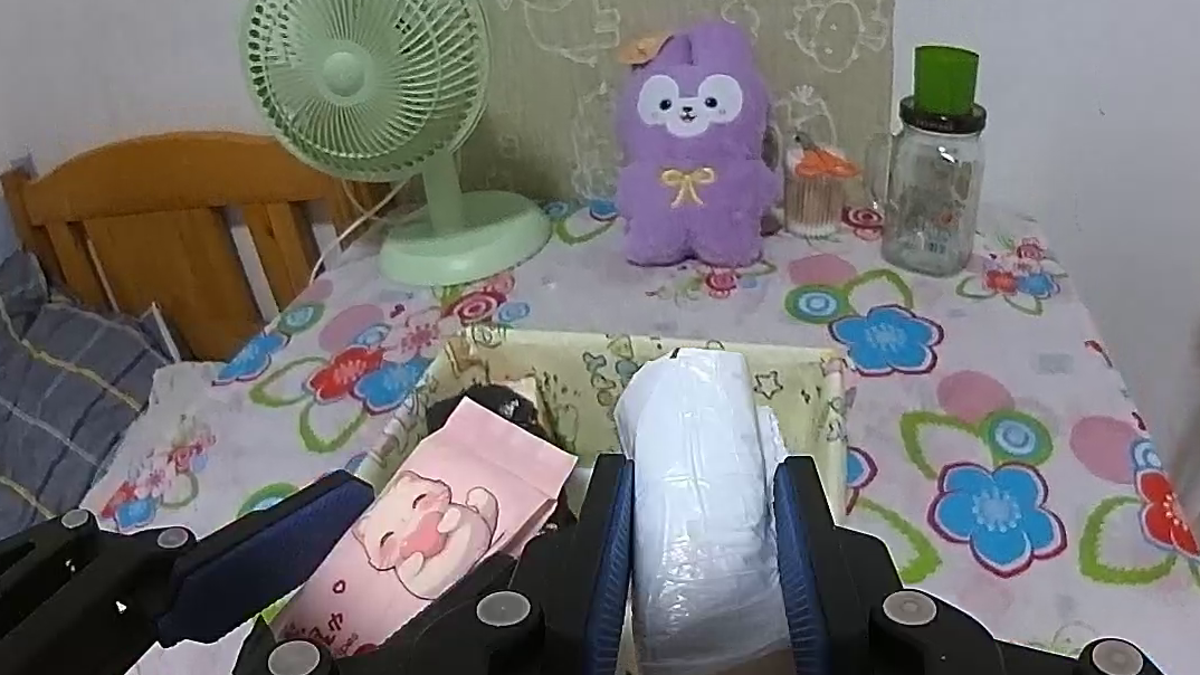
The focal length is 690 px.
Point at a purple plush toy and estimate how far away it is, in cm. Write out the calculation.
Location: (697, 187)
Opposite edges: (620, 143), (762, 143)
Apparent span = 762 - 620 = 142 px
True span ≈ 12.4 cm
Depth = focal length · true span / apparent span = 690 · 12.4 / 142 = 60.3 cm
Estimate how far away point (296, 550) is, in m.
0.117
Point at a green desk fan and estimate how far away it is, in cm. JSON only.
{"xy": [362, 30], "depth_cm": 42.5}
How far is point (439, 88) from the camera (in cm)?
46.5
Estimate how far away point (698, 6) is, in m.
0.611
